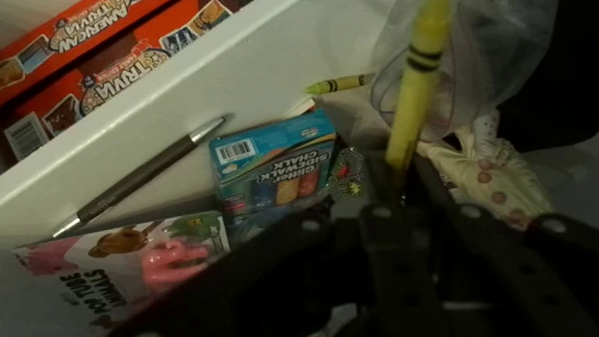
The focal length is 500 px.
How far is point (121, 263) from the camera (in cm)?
37.5
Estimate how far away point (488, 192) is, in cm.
39.0
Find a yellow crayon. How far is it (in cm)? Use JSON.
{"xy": [420, 68], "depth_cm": 13.2}
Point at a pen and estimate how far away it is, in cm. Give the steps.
Position in the image: (141, 177)
Endpoints: (54, 237), (228, 113)
Span in the image = √((228 - 54)² + (237 - 113)²) = 214 px
True span ≈ 14.1 cm
Depth = focal length · true span / span in the image = 500 · 14.1 / 214 = 32.9 cm
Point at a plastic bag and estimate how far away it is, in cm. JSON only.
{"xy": [499, 19], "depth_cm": 32.7}
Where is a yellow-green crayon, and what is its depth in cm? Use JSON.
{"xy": [337, 84], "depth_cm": 36.0}
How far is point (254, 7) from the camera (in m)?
0.297
